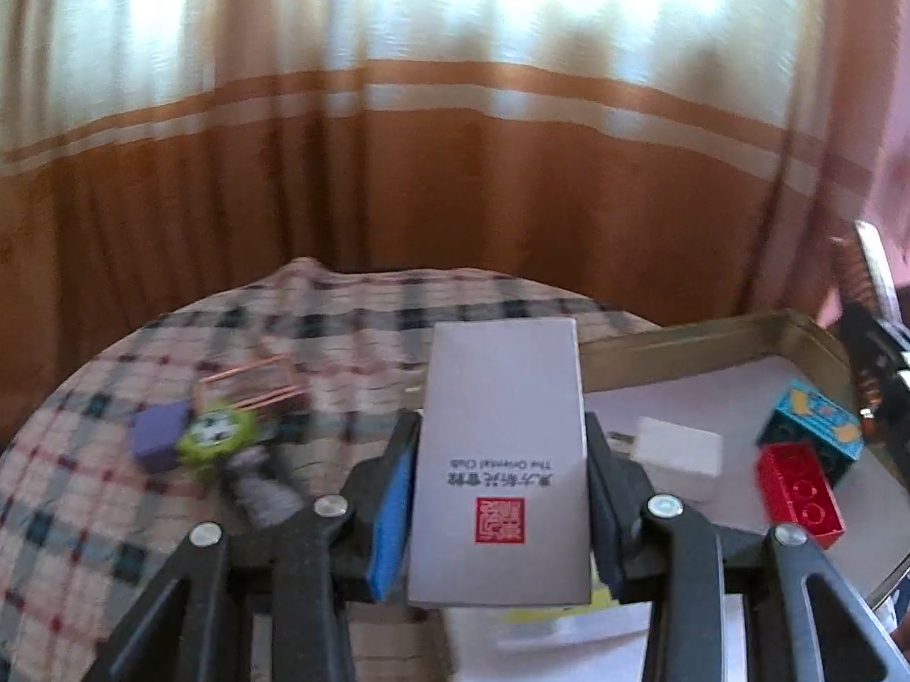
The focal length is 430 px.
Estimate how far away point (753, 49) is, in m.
0.369
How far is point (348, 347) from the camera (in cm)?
30.0
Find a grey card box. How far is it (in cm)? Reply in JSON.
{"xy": [502, 469], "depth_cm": 9.6}
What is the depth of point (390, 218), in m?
0.557
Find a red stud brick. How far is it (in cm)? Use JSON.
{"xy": [804, 501], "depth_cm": 16.3}
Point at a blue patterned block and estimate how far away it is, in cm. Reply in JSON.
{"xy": [816, 423], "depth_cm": 19.3}
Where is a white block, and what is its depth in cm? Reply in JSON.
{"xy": [678, 447], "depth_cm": 20.2}
